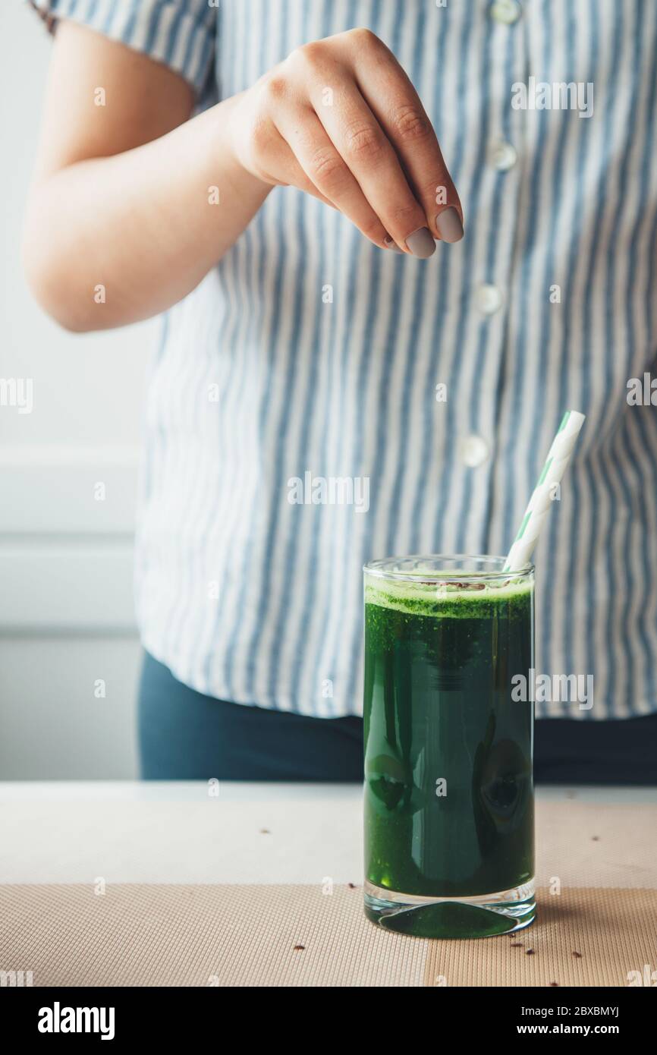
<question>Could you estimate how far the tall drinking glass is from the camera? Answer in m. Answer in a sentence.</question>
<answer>The tall drinking glass is at a depth of 0.650 m.</answer>
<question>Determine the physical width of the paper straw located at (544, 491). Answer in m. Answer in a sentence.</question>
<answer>The paper straw located at (544, 491) measures 0.006 m across.</answer>
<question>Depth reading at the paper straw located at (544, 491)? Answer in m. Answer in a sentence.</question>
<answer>The distance between the camera and the paper straw located at (544, 491) comes out to 0.645 m.</answer>
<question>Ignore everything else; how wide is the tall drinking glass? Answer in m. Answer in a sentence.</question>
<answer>The tall drinking glass measures 0.063 m across.</answer>
